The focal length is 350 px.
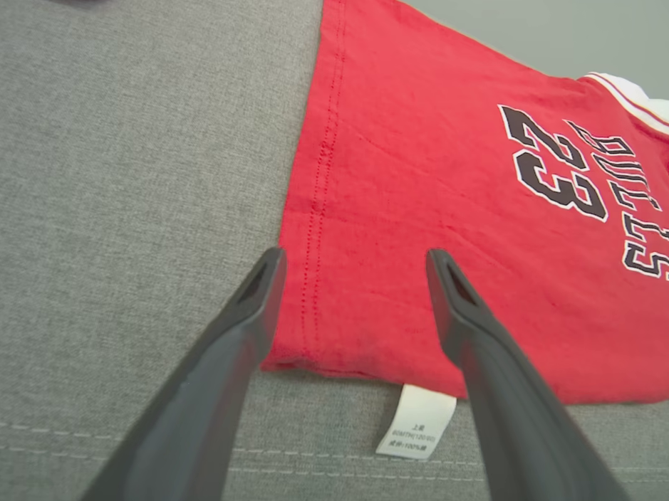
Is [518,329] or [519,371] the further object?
[518,329]

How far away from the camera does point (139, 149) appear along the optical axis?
0.146 m

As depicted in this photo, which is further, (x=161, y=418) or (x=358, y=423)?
(x=358, y=423)

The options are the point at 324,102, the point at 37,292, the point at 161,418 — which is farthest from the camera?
the point at 324,102

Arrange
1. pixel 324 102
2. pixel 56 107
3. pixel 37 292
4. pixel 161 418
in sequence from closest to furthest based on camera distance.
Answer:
pixel 161 418
pixel 37 292
pixel 56 107
pixel 324 102

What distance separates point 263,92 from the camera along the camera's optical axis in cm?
18.2

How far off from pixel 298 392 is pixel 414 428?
4.8cm

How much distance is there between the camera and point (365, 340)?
0.436 ft

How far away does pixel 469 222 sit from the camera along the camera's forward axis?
183 mm

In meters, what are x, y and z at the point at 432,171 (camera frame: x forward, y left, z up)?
(0.191, -0.055, 0.044)

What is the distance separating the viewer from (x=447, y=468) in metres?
0.149

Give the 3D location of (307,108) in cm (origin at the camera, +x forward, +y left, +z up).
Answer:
(17.8, 1.4, 7.3)

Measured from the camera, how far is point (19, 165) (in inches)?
5.10

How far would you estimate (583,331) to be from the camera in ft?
0.590

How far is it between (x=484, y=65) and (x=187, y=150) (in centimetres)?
26.6

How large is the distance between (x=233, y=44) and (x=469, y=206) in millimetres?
160

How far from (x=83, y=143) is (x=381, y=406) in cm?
16.3

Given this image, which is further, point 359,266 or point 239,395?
point 359,266

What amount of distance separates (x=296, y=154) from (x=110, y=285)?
93mm

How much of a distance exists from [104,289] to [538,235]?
21.5 cm

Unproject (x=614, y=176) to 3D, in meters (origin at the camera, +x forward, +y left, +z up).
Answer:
(0.269, -0.226, 0.059)

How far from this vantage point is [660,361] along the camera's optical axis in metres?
0.188

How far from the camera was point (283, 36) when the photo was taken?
8.40 inches
